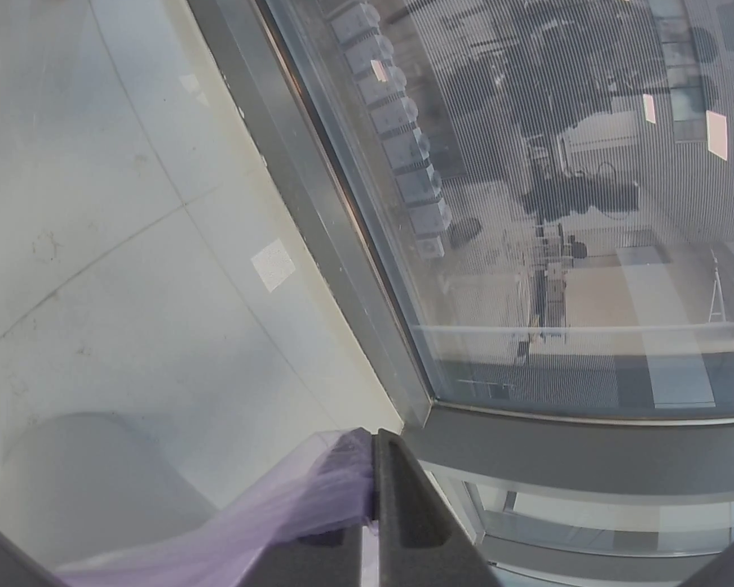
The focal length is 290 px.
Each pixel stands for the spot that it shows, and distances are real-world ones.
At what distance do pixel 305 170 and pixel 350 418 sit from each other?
18.69 inches

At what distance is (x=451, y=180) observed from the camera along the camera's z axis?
0.412 m

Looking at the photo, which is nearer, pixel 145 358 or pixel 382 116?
pixel 145 358

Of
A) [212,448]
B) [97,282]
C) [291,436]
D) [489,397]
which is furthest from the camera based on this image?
[489,397]

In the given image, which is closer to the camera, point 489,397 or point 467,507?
point 489,397

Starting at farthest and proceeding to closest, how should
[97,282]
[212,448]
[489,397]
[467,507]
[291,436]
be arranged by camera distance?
[467,507], [489,397], [291,436], [212,448], [97,282]

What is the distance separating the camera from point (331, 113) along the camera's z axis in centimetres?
42.9

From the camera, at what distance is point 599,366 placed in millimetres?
455

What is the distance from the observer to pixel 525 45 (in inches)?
10.09

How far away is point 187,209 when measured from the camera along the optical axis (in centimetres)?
31.3

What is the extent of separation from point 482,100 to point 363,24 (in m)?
0.201

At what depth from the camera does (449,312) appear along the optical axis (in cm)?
56.4

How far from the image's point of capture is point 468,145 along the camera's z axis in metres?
0.369

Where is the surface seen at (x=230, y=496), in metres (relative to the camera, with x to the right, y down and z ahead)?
(-0.190, 0.286, 0.339)

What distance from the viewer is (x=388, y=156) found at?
43.6 cm

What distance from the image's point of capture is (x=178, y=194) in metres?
0.303

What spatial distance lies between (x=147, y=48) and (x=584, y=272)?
2.245 feet

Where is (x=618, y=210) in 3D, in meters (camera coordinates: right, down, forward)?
(0.338, -0.109, 0.312)

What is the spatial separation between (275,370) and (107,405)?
0.237 m

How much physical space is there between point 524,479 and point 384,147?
66.9 centimetres

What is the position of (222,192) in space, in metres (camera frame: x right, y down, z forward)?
(-0.192, -0.134, 0.355)

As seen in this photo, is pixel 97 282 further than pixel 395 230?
No

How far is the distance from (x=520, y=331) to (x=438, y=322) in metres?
0.162
